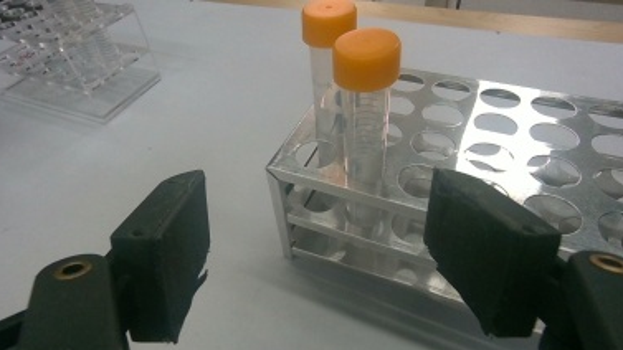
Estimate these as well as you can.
Input: Check which of the orange cap at column 369, row 47 and the perforated metal rack at column 546, row 144 is farther from the camera.
A. the perforated metal rack
B. the orange cap
Output: A
Input: What's the actual width across the orange cap at column 369, row 47?
A. 0.4 cm
B. 2.0 cm
C. 0.9 cm
D. 4.3 cm
Output: B
